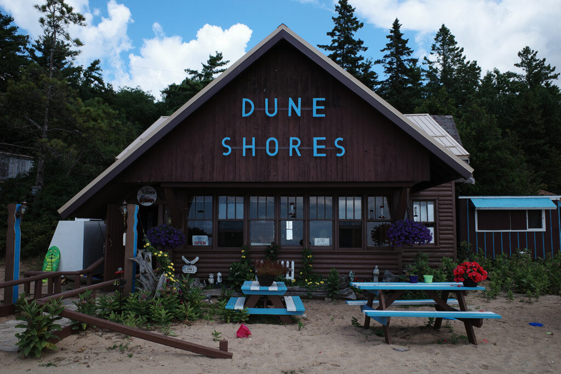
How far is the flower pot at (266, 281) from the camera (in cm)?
883.6
